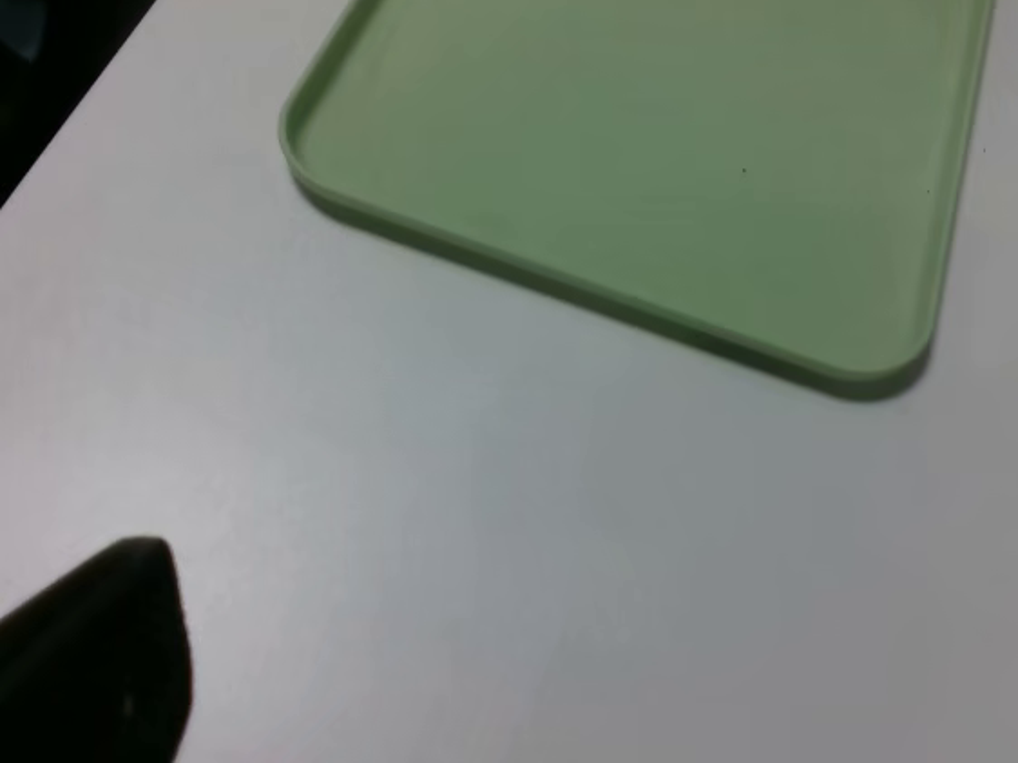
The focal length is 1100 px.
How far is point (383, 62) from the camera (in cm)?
45.2
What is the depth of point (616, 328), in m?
0.405
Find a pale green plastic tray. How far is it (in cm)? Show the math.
Location: (681, 111)
Edge pixels: (334, 32), (964, 145)
Size in the image = √((964 − 334)² + (145 − 32)²) = 640 px
Physical size ≈ 26.3 cm
Depth = focal length × physical size / size in the image = 1100 × 26.3 / 640 = 45.2 cm
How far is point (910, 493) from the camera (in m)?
0.385
